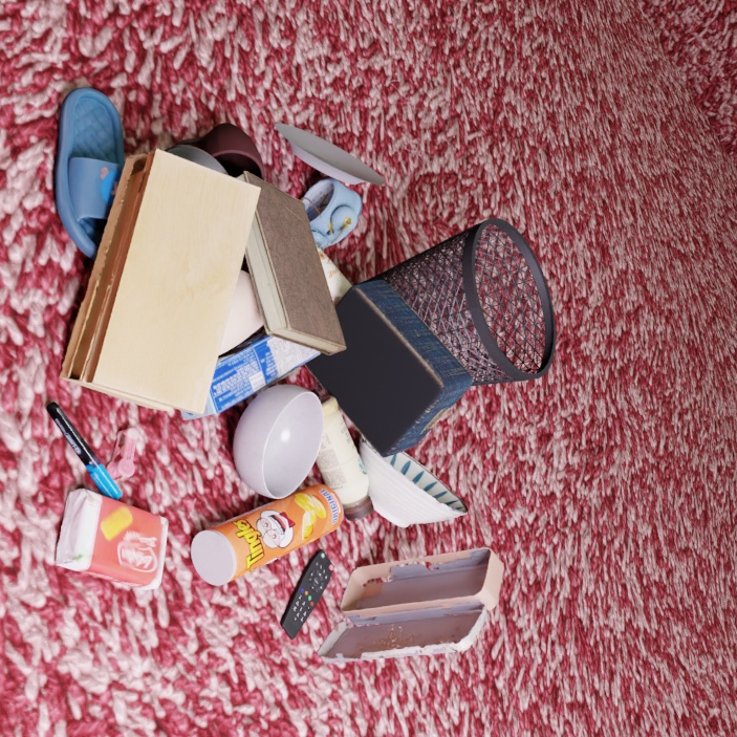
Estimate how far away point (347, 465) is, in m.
1.223
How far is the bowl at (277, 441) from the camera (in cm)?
114.2
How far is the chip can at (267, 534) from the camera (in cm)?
112.2
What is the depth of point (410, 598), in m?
1.125
